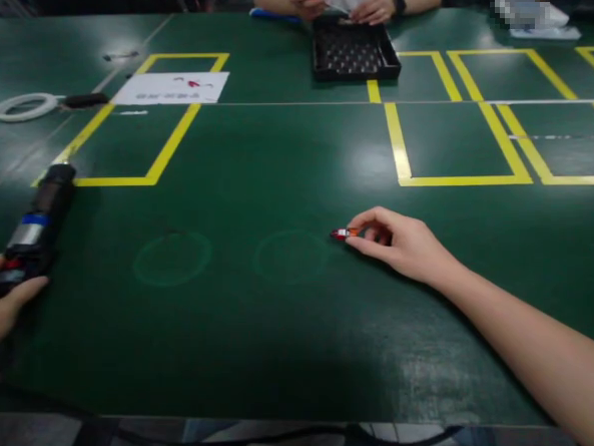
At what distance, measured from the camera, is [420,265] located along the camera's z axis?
30.0cm

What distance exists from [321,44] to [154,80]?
414 mm

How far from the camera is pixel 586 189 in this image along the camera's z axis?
0.391 m

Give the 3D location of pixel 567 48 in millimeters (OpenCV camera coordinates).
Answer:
(666, -571, 667)

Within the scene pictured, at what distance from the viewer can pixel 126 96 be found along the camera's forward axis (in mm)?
685

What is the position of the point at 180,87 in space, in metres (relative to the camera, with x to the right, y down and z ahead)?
(-0.244, -0.389, 0.690)

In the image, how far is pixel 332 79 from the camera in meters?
0.655

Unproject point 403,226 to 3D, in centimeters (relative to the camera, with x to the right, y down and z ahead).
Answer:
(10.9, 0.4, 31.2)

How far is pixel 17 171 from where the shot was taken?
57.0cm

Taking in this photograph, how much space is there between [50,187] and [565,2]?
1.336m

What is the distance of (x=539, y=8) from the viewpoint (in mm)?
729

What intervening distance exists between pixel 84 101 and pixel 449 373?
0.870 m

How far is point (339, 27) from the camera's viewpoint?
0.829m

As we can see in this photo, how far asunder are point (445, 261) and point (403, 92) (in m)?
0.512

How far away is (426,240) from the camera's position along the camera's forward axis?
30.0cm

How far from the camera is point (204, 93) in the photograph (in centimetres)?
66.7
